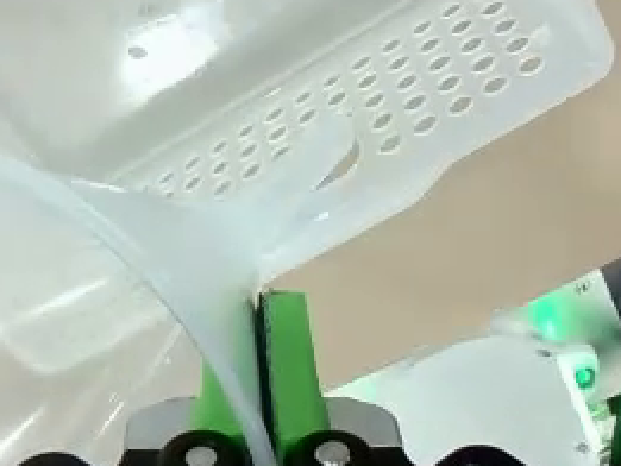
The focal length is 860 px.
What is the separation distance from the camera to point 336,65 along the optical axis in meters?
0.301

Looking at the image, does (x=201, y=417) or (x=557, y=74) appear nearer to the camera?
(x=201, y=417)

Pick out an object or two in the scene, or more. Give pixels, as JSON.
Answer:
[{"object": "clear funnel", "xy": [10, 307]}]

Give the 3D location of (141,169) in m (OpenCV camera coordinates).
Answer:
(-0.064, -0.024, 0.324)

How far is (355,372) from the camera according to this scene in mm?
405

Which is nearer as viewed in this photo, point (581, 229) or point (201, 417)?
point (201, 417)

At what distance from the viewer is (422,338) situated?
39.6 cm

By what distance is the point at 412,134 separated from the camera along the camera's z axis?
0.841 ft

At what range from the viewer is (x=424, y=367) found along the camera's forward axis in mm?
582

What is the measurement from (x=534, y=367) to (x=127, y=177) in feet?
1.106

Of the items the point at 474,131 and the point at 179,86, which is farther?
the point at 179,86

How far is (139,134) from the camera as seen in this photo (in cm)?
31.6

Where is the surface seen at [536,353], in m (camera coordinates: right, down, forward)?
(0.150, 0.081, 0.560)

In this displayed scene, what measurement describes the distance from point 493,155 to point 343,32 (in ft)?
0.270

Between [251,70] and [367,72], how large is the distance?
4.4cm

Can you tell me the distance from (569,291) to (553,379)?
0.059 metres

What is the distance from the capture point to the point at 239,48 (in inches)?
11.76

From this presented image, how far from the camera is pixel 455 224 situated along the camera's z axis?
1.170 ft
